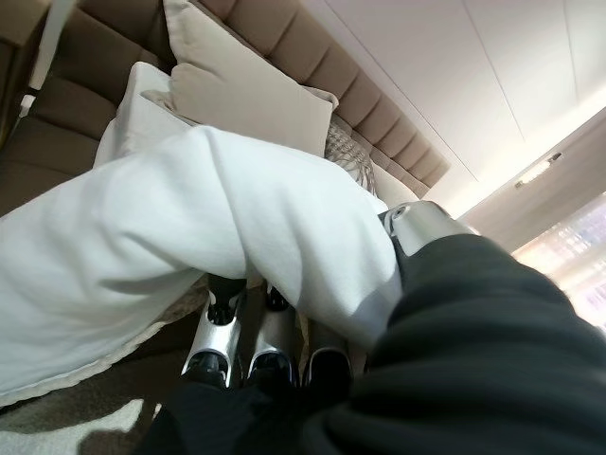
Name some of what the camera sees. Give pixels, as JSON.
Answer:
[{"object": "cloth", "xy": [237, 227]}]

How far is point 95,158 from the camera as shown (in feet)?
2.408
